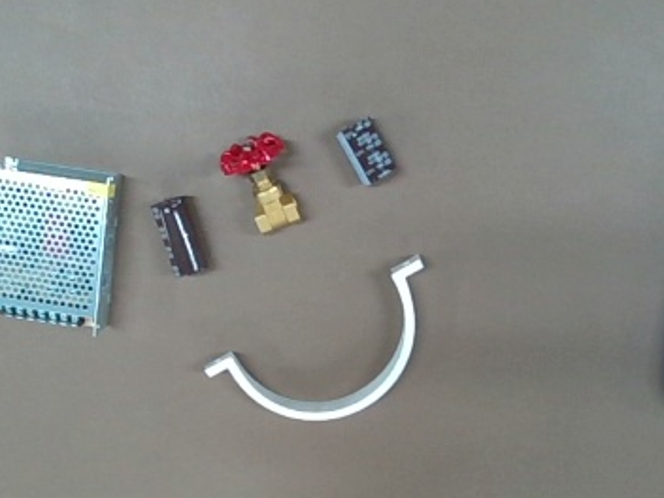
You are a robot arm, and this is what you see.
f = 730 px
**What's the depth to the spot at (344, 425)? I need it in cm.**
around 62.8 cm

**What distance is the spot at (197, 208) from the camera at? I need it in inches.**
around 23.7 in

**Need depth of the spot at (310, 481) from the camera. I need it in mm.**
around 636 mm

